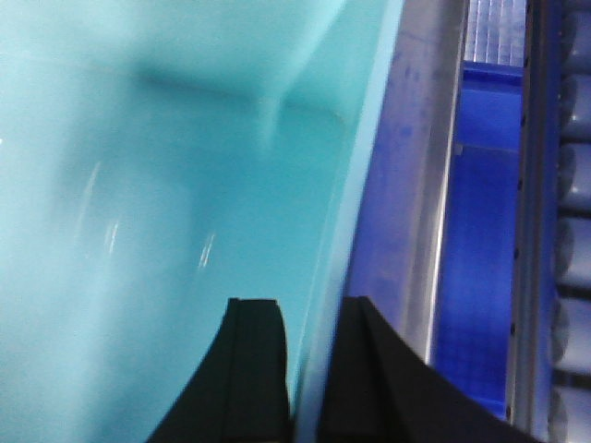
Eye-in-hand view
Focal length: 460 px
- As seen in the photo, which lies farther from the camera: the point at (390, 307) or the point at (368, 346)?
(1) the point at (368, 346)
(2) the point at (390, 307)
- 2
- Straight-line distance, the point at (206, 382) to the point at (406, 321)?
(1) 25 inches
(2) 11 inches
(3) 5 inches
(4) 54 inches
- 3
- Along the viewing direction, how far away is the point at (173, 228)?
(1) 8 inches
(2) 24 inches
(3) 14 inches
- 1
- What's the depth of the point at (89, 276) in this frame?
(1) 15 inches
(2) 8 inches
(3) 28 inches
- 2
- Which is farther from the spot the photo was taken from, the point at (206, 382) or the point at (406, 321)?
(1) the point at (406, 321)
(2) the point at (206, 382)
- 1
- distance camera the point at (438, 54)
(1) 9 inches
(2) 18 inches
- 1
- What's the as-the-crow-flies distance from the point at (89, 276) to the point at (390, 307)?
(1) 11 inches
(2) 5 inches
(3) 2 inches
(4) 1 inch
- 2
